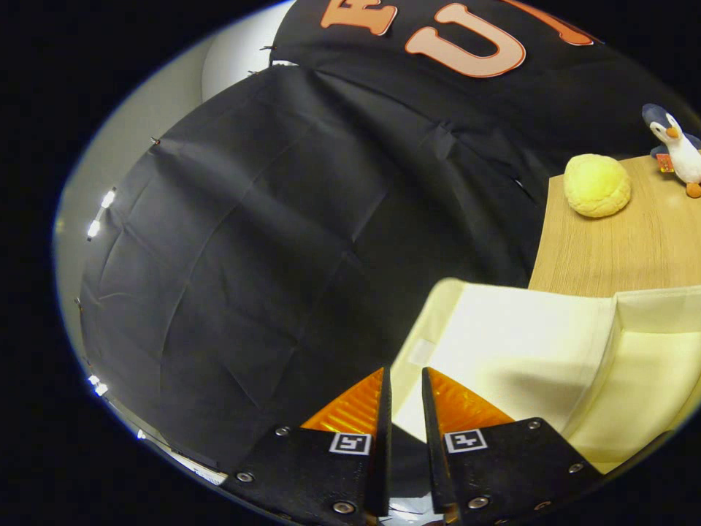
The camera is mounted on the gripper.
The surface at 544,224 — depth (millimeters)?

438

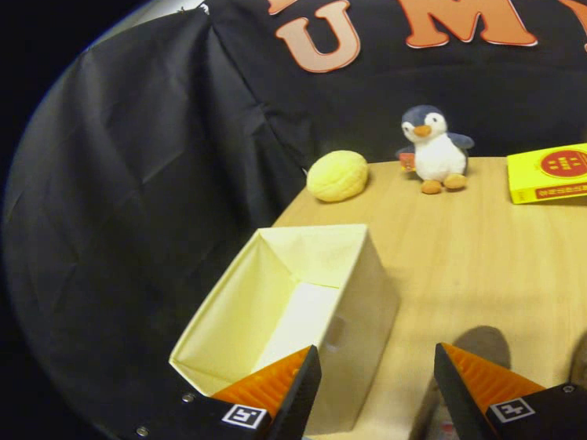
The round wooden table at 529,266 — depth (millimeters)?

257

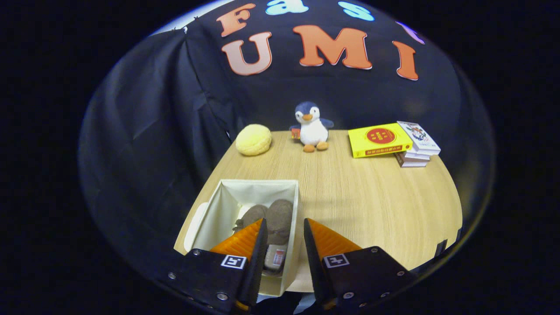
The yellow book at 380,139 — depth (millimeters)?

485

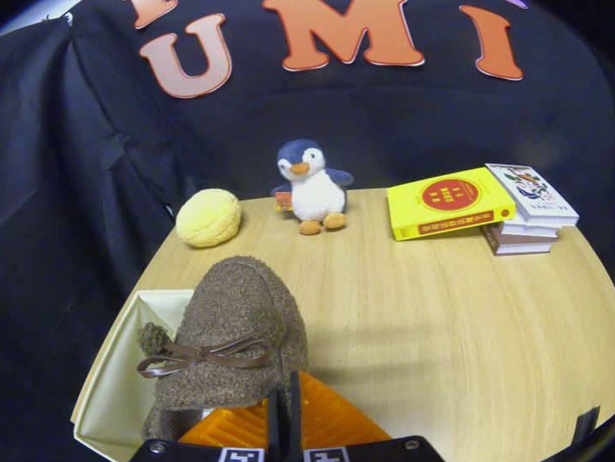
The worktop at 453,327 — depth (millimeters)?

369

